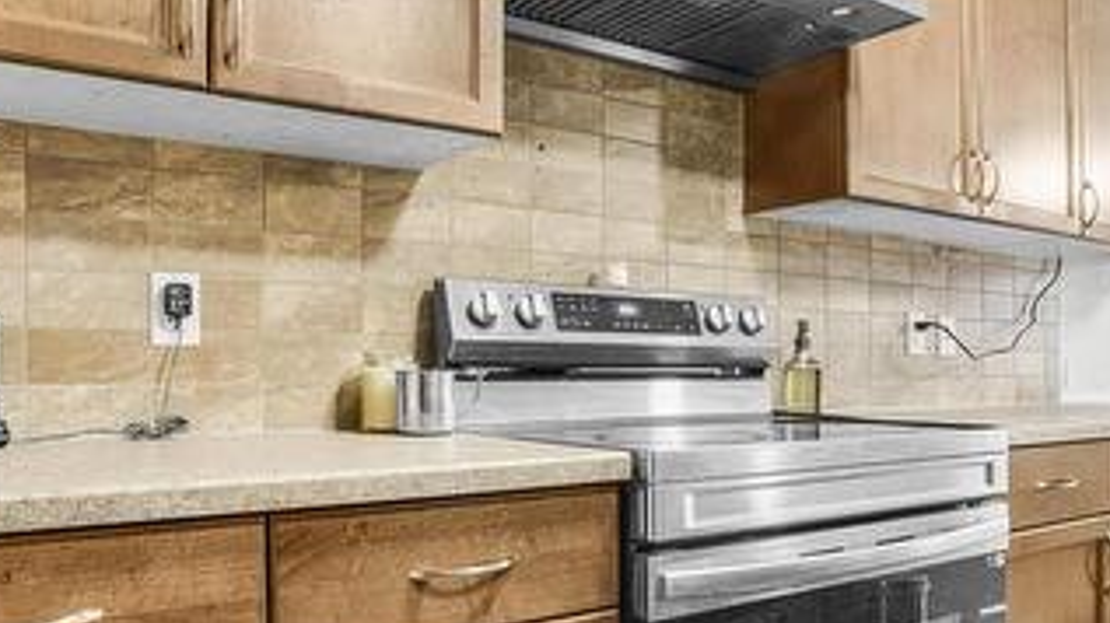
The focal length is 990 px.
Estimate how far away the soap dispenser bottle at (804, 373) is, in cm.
228.1
